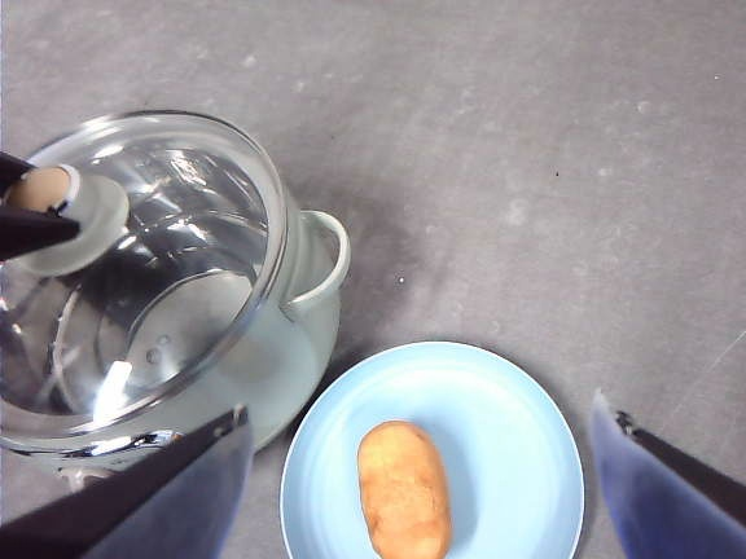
Query: to reach the light-blue plate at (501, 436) the gripper should move how much each direction in its frame
Measure in centimetres. Roughly is fine.
Result: right: 6 cm / down: 16 cm / forward: 24 cm
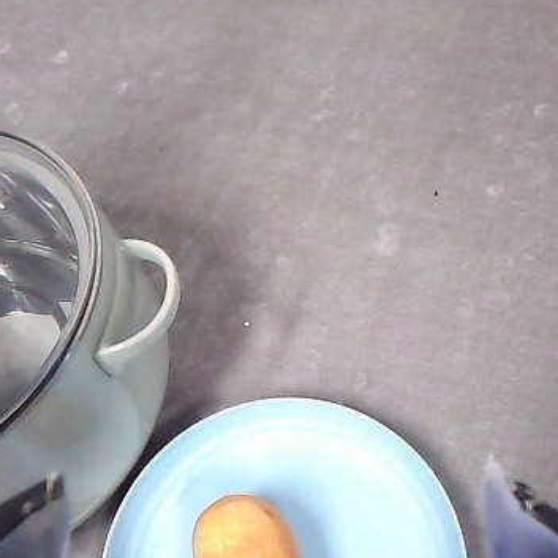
Query: to reach the light-blue plate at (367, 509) the gripper should move how much each direction in its frame
Measure in centimetres. Roughly is fine.
Result: right: 5 cm / down: 16 cm / forward: 24 cm
